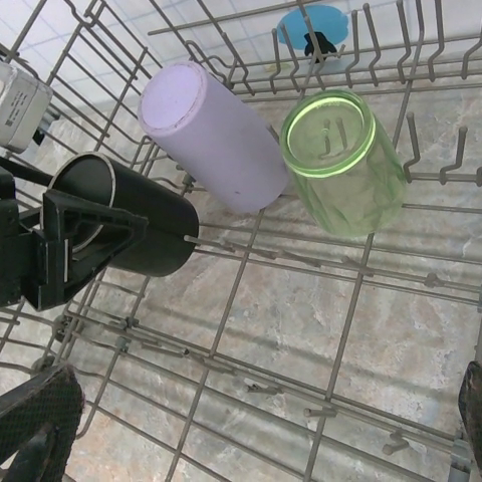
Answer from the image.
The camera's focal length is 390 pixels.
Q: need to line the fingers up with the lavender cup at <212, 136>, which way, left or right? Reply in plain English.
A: Looks like left.
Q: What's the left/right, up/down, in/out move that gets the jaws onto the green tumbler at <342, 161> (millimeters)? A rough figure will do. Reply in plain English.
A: 47 mm right, 10 mm up and 174 mm forward.
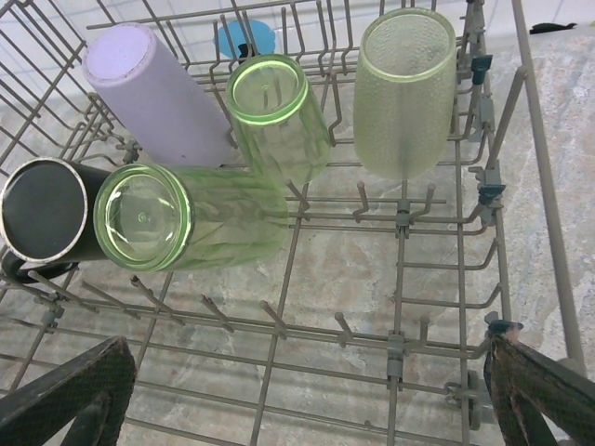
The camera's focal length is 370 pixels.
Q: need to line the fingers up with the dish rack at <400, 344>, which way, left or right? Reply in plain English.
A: Looks like right.
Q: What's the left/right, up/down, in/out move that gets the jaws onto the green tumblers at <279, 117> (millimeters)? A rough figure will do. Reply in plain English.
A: 20 mm left, 26 mm up and 201 mm forward.
